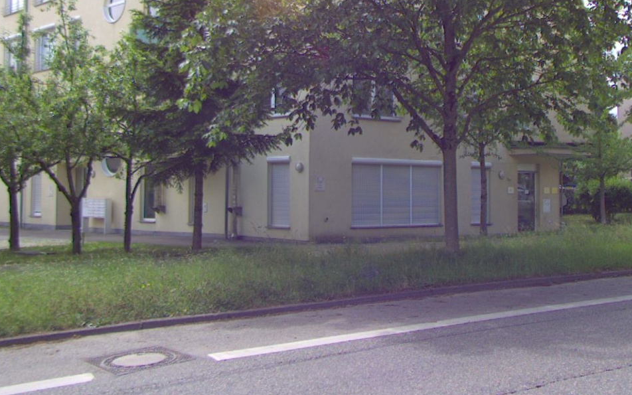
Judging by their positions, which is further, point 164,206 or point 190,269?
point 164,206

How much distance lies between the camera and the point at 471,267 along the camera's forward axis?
987 cm

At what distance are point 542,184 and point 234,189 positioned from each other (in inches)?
453

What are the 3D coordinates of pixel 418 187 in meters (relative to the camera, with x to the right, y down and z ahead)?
(3.40, -0.32, 21.38)

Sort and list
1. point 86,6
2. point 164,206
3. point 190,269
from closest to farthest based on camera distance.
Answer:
point 190,269 → point 164,206 → point 86,6

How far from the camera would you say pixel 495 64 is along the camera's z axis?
13.5 metres

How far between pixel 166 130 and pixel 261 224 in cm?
623

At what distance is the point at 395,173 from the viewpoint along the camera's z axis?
20.8m

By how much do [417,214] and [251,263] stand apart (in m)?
11.7

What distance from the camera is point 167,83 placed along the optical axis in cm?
1480

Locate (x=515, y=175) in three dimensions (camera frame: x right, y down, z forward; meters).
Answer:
(7.83, -0.83, 25.23)

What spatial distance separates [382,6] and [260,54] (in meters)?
2.03

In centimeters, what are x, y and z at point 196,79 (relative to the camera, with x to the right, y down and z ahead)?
(-190, -181, 1045)

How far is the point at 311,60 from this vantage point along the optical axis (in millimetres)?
11008

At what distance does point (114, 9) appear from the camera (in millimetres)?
26868

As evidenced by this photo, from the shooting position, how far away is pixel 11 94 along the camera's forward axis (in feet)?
50.5

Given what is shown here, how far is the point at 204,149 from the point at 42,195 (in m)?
16.9

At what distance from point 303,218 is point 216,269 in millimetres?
9224

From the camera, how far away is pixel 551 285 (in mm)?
9255

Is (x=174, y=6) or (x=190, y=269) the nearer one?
(x=190, y=269)

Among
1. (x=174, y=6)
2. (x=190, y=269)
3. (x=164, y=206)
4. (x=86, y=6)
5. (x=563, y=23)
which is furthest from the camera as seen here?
(x=86, y=6)

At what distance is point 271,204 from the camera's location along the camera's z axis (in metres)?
20.1

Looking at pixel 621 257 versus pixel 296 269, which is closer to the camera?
pixel 296 269
